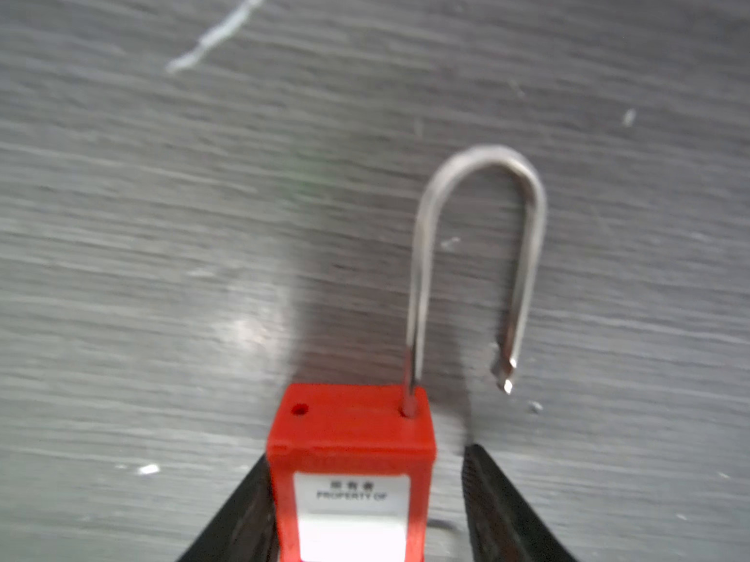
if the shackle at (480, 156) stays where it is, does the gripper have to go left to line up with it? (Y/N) N
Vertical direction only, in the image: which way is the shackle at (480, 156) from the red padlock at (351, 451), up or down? up
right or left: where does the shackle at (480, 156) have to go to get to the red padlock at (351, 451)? left
